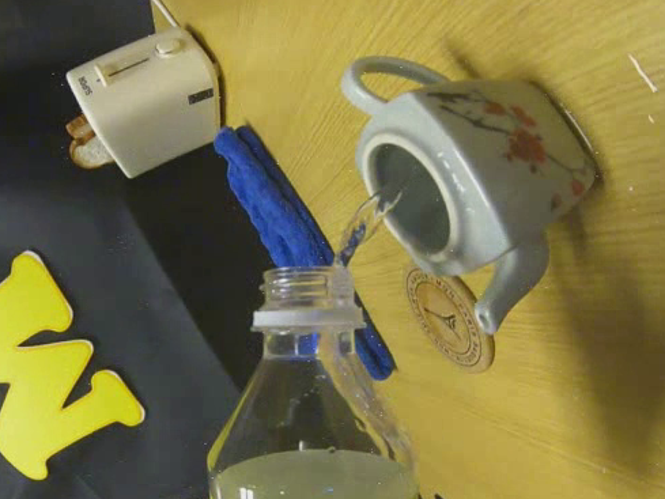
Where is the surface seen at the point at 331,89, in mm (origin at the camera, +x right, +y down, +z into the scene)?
(1, -159, 348)

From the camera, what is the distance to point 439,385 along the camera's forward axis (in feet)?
1.511

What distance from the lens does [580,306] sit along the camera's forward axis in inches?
8.99

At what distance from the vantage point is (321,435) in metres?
0.091

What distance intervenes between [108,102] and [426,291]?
387mm

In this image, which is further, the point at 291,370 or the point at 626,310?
the point at 626,310

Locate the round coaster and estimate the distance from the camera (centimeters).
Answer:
[450,320], 37.7 centimeters

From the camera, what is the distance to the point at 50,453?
500 millimetres

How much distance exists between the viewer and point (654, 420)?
0.189 metres

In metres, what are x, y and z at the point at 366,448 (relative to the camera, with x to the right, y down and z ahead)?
(0.009, 0.053, 0.092)

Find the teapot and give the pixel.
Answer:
[475,173]

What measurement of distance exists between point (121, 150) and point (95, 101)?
0.299 ft

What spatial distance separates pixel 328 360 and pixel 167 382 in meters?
0.556

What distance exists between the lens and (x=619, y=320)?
0.662ft

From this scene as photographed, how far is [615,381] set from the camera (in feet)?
0.710

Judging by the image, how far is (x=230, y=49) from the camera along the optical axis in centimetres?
45.9

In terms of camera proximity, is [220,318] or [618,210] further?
[220,318]

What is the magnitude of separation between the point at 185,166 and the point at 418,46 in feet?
1.468
